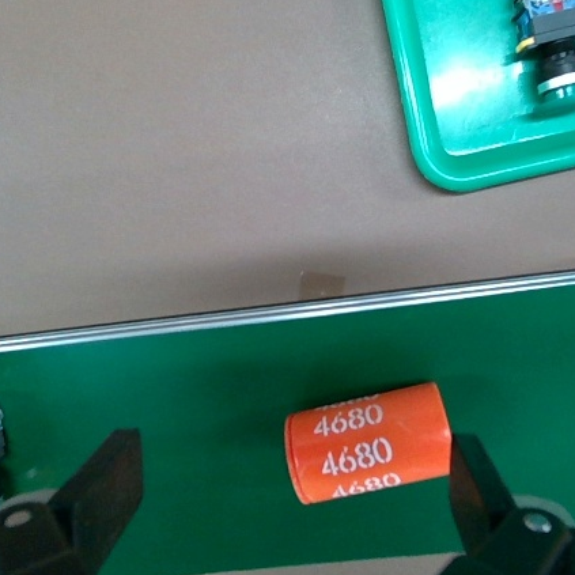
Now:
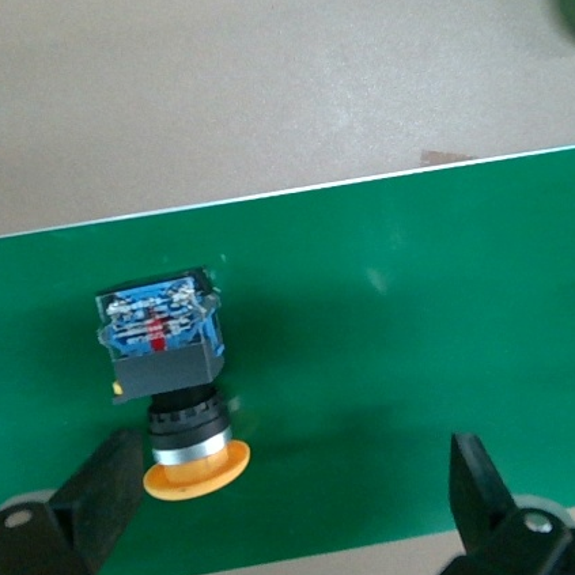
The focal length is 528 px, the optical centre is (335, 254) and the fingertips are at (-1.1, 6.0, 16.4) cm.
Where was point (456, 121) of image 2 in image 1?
[325, 249]
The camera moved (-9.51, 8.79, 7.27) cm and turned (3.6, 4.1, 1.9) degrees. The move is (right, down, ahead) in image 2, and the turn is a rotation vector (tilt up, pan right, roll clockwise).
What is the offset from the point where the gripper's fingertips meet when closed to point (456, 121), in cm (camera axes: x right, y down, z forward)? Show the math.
In image 1: (325, 249)
Lens distortion: small
Corrected for the turn = (325, 249) rotated by (-3.6, -4.1, -1.9) degrees = (287, 283)
Disparity in x = 287 - 456 = -169 px
Pixels from centre = 287 - 335 = -48 px
Depth = (focal length * move right - pixels from centre * move ahead) / disparity = (528 * (-9.51) - (-48) * 7.27) / (-169) = (-5021.28 - (-348.96)) / (-169) = -4672.32 / (-169) = 27.6 cm
Right of the camera = (x - centre x) * depth / focal length = (456 - 335) * 27.6 / 528 = 6.3 cm
Down from the camera = (y - centre y) * depth / focal length = (121 - 254) * 27.6 / 528 = -7.0 cm
From the fingertips = (right, down, depth) - fingertips = (6.3, -7.0, 27.6) - (-1.1, 6.0, 16.4) = (7.4, -13.0, 11.2) cm
Would the fingertips close on that exact spot? no
